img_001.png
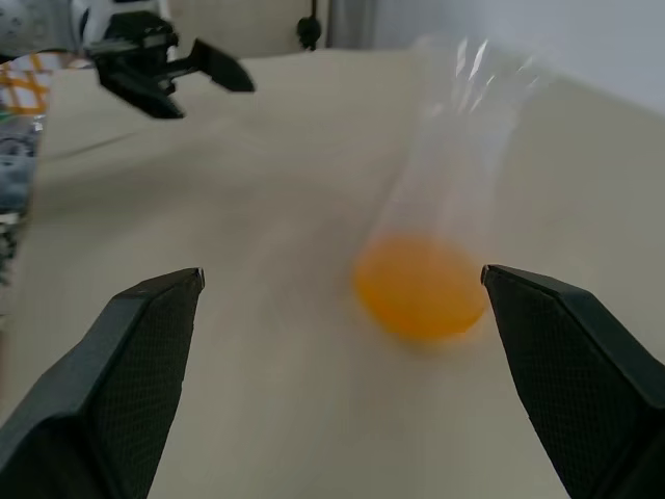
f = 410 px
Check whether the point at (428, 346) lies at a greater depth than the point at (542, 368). Yes.
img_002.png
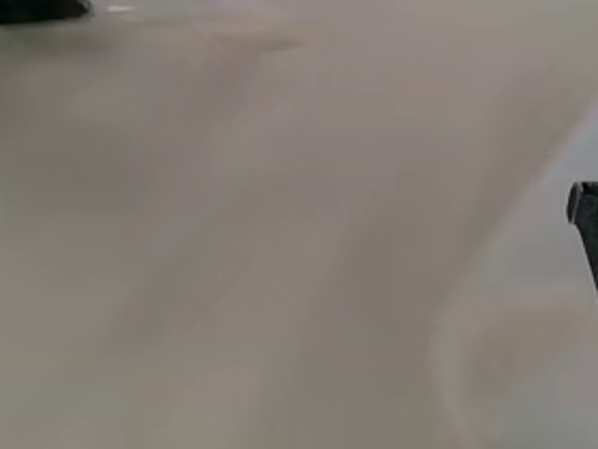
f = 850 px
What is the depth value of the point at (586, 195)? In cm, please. ~10.3cm.
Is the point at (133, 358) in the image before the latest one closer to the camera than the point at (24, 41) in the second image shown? Yes.
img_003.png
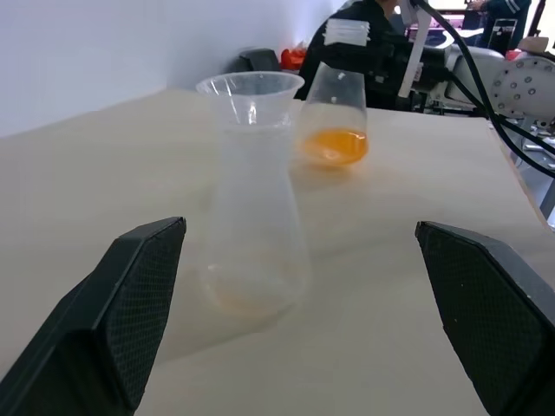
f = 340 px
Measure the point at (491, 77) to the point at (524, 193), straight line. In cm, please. ~17.1cm.
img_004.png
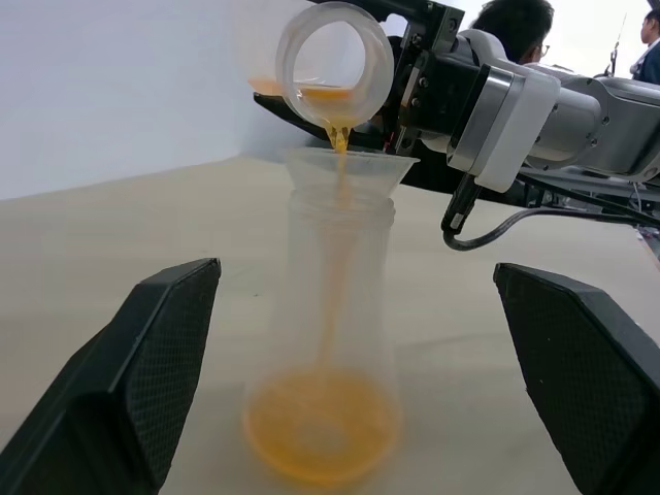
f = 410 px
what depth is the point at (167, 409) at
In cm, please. ~7.0cm.
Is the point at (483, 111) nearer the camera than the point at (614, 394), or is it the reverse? The point at (614, 394).
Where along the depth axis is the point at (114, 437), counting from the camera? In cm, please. ~6.0cm.
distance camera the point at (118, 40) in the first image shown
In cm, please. ~28.7cm.
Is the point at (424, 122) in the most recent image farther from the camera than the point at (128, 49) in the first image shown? No.
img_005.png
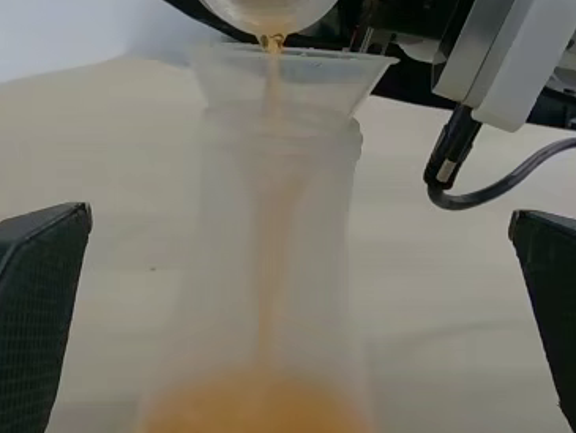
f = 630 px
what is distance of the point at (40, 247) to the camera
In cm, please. ~7.8cm.
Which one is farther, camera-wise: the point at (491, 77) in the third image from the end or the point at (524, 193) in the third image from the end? The point at (524, 193) in the third image from the end.
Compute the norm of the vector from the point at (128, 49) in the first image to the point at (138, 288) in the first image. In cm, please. ~27.6cm.
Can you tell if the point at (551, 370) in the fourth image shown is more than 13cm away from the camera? No.
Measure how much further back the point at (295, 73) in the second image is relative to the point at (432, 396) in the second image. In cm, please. ~11.4cm.
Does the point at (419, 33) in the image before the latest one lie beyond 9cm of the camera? Yes.
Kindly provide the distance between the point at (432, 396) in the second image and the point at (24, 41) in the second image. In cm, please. ~21.1cm.
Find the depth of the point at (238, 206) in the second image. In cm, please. ~26.0cm.
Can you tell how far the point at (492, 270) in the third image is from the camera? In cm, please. ~6.9cm.
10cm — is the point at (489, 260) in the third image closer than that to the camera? Yes.
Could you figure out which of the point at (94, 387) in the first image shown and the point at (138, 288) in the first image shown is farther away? The point at (138, 288) in the first image shown.
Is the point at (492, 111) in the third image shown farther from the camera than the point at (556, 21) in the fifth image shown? Yes.
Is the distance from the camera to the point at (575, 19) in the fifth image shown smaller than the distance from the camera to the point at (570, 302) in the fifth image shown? No.
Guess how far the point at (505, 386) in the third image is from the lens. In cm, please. ~6.4cm.
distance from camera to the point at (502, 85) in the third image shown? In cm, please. ~30.9cm.
